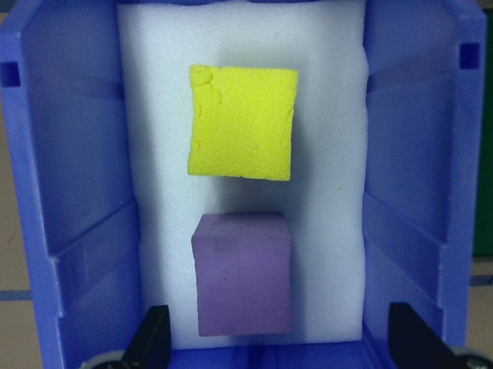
Prompt: How far should the jaws open to grab the purple block at column 242, row 250? Reply in plain English.
Response: Something like 55 mm.

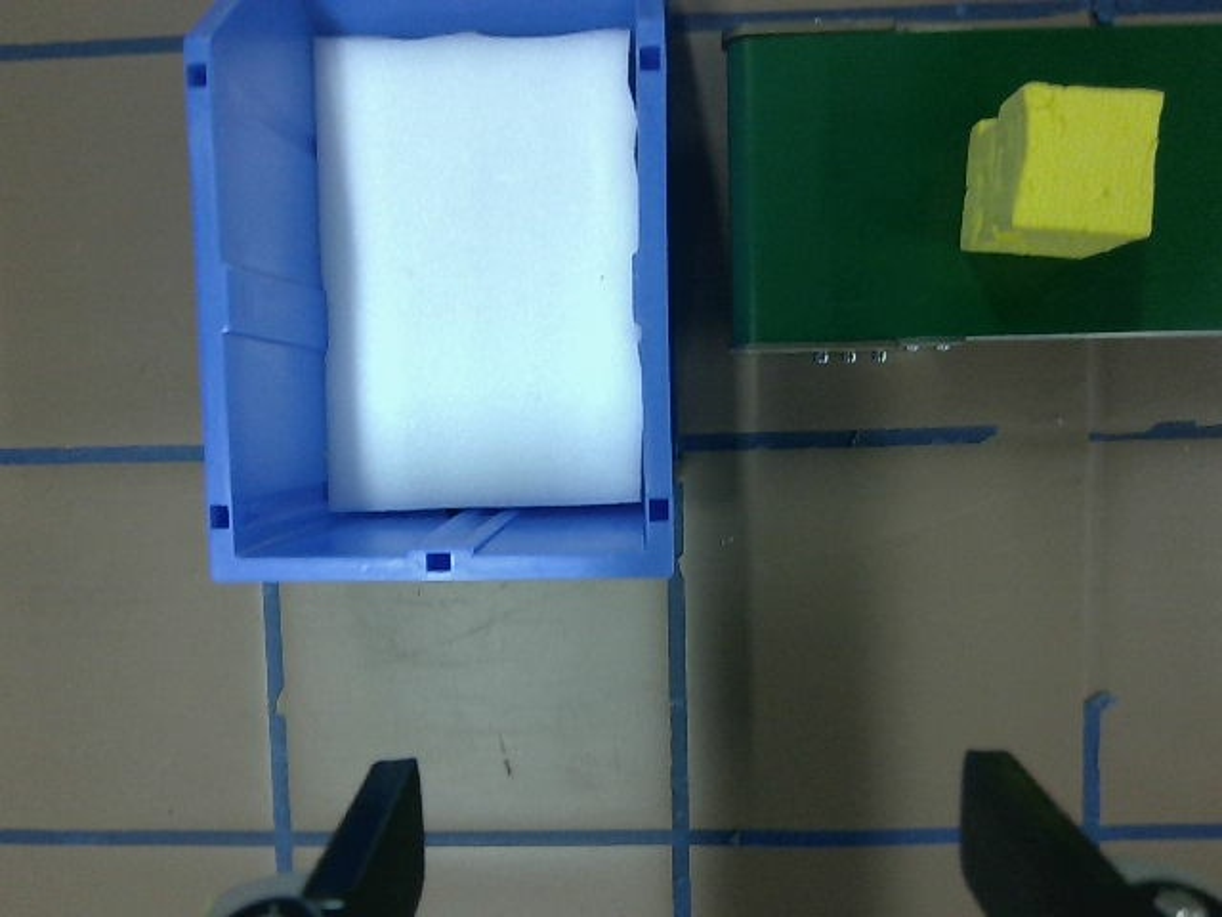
Prompt: How far should the jaws open to grab the yellow block at column 1062, row 161? Reply in plain English.
Response: Something like 79 mm.

